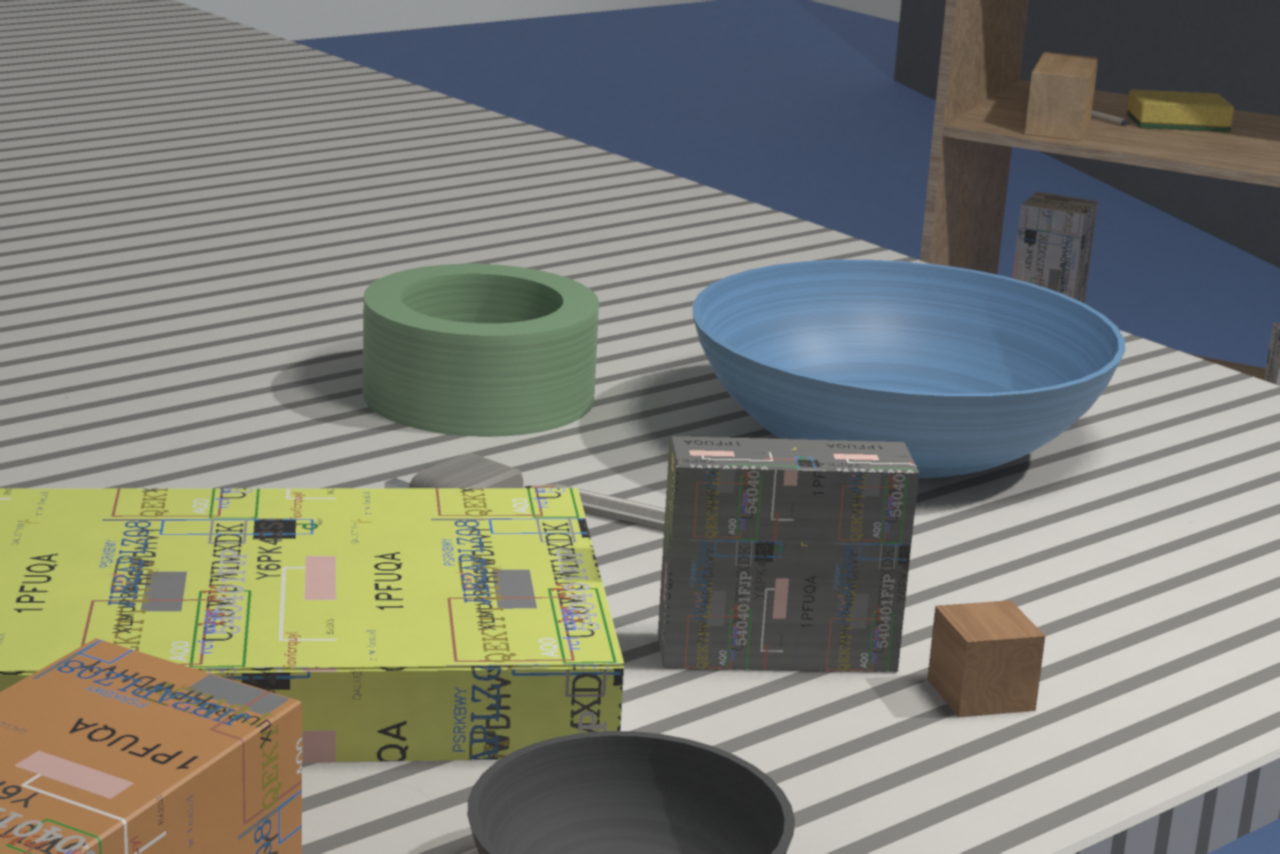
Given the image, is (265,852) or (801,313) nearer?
(265,852)

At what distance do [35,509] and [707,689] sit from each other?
25.4 centimetres

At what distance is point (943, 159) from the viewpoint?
99.30 inches

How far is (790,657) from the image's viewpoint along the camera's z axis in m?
0.80

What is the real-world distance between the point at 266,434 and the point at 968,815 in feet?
1.33

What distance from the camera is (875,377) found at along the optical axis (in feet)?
3.51

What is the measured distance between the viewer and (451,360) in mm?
987

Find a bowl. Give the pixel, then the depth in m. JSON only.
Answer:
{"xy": [907, 351], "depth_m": 1.078}

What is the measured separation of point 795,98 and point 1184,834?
492.0 cm

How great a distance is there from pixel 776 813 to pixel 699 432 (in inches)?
15.11

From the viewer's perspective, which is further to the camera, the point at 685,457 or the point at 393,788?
the point at 685,457

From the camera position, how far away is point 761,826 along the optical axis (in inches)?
25.89

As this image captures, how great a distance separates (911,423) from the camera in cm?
91.8

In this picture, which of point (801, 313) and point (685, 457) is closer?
point (685, 457)

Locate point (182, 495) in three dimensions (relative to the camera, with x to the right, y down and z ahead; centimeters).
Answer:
(-17.1, 2.6, 83.2)

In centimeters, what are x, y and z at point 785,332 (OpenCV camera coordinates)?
(7.0, -4.5, 106.6)

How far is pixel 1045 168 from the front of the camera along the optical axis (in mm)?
5008

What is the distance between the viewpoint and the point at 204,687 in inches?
24.84
